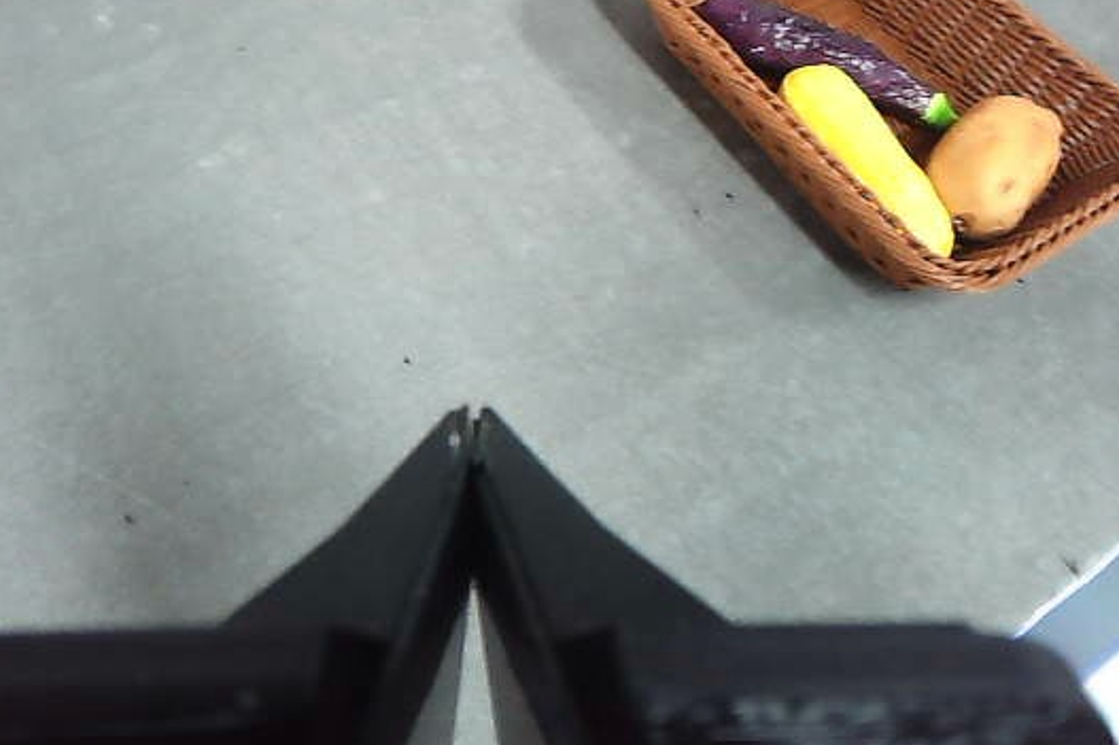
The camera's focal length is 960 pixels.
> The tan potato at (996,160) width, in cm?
Around 7.7 centimetres
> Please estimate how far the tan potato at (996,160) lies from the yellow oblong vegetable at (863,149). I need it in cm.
Around 6.9 centimetres
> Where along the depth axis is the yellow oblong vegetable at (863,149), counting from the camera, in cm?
Around 50.9 centimetres
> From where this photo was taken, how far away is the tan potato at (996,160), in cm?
Around 50.6 centimetres
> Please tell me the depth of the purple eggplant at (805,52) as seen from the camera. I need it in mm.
Around 570 millimetres
